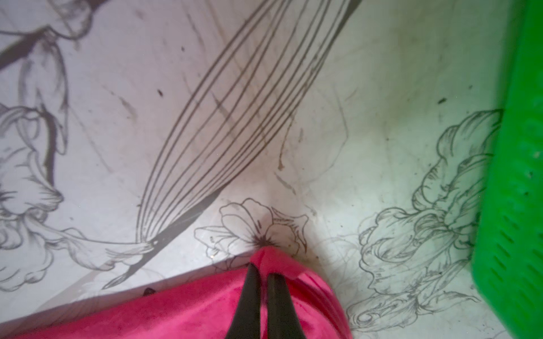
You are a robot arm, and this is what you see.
Q: How far is the spot at (381, 84) away from the spot at (51, 183) in inches?
A: 5.5 inches
Q: Please report the distance between the lens and the spot at (51, 183). Measure in inches.
A: 3.1 inches
Q: Please determine how far apart the spot at (370, 62) and the spot at (75, 57) are. Measure in inches.
A: 4.0 inches
Q: Distance of the spot at (370, 62) from camera < 4 inches? Return a boolean.
A: true
Q: Could you work out the distance between the spot at (346, 46) and the spot at (87, 76) in inches?
A: 3.6 inches
